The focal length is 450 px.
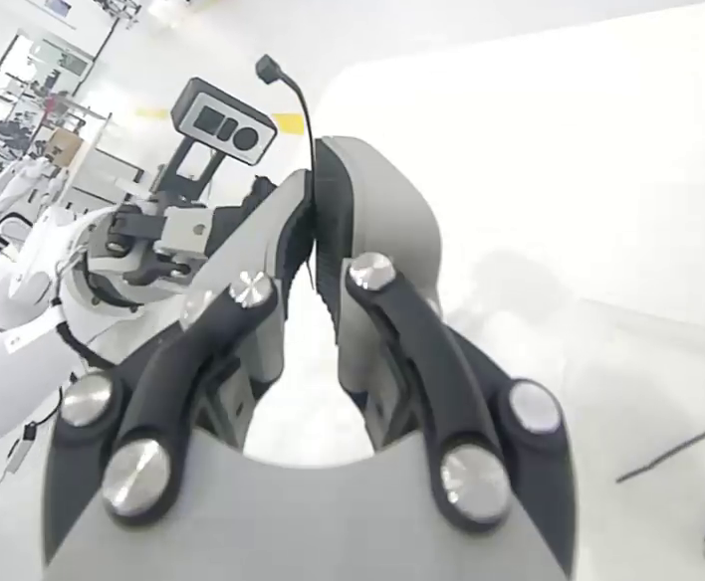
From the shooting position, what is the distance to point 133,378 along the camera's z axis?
80 millimetres

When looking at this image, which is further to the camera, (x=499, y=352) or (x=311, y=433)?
(x=311, y=433)

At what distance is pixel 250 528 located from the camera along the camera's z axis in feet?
0.212

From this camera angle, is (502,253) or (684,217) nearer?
(684,217)

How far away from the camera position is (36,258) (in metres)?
0.324

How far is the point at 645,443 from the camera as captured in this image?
10.74 inches

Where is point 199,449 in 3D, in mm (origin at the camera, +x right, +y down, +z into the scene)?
(-22, 21, 70)

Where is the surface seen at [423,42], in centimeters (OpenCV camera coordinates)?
(28.1, -95.2, 154.7)

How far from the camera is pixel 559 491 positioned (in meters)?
0.074

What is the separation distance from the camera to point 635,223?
0.964 ft

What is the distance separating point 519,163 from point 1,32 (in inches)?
288.86

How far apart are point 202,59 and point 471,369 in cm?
420.9

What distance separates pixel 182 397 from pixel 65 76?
7.311 m

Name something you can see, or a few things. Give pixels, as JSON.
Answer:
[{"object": "black zip tie", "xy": [269, 69]}]

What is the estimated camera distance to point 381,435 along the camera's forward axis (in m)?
0.095

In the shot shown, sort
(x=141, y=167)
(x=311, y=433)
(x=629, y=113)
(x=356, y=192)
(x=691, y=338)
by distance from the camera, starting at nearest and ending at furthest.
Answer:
(x=356, y=192), (x=691, y=338), (x=629, y=113), (x=311, y=433), (x=141, y=167)

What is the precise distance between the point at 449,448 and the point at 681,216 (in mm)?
282

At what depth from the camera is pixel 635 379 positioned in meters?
0.280
